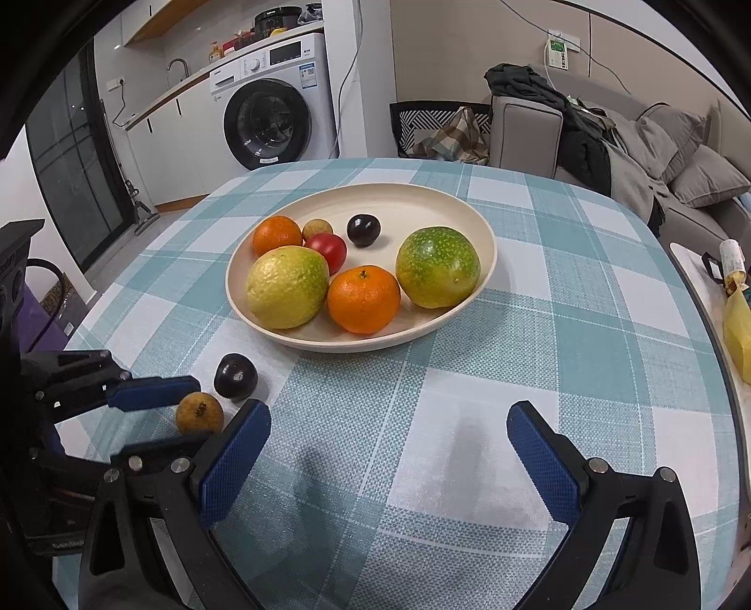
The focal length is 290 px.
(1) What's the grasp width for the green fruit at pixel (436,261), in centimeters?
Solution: 4.6 cm
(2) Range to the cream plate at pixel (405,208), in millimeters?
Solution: 254 mm
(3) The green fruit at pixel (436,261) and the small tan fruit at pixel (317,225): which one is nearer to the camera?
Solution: The green fruit
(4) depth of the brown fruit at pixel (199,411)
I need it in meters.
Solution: 0.117 m
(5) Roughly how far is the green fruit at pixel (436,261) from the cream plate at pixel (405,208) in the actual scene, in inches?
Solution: 5.4 in
